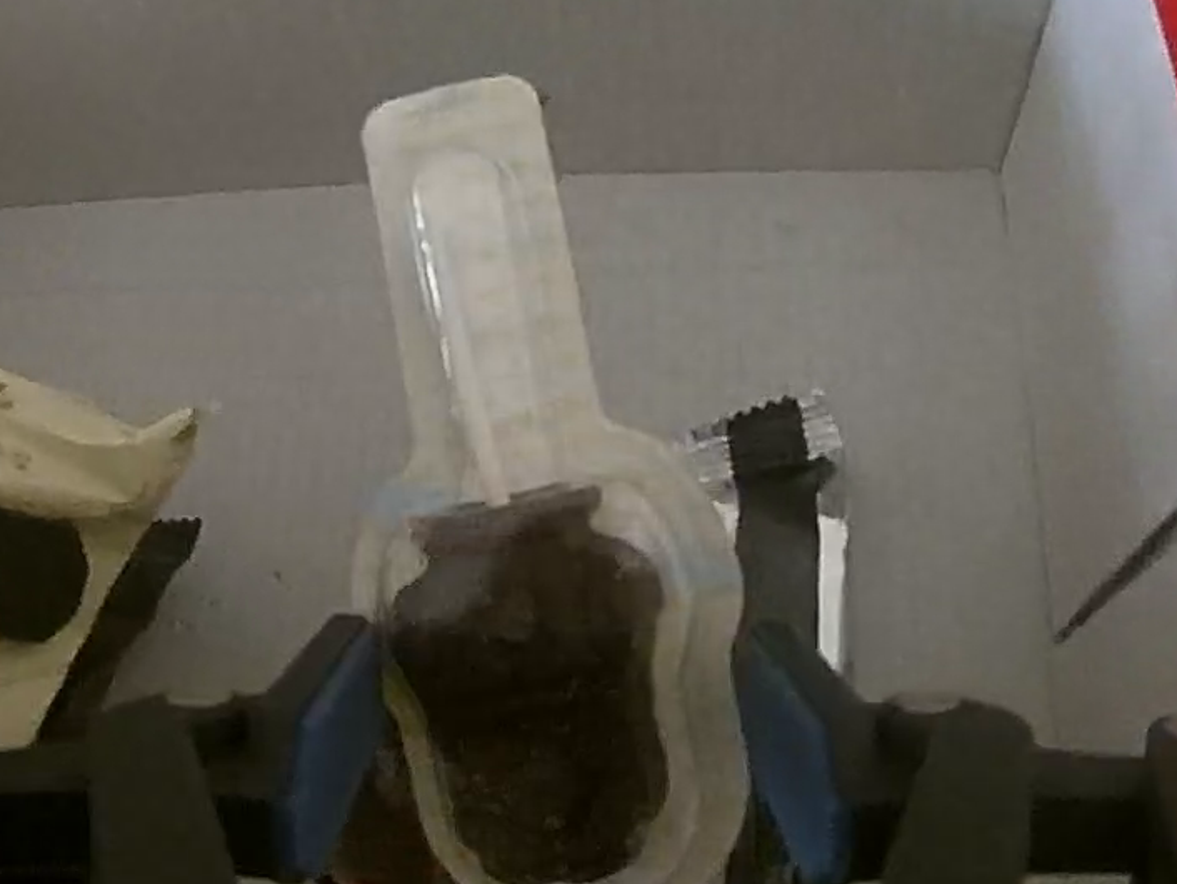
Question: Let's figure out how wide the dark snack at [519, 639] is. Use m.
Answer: Roughly 0.027 metres.

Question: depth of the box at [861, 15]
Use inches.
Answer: Estimated at 8.2 inches.

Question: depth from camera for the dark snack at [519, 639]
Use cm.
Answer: The dark snack at [519, 639] sits about 13.8 centimetres away.

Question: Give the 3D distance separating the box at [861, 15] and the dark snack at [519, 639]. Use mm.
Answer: My estimate is 129 millimetres.

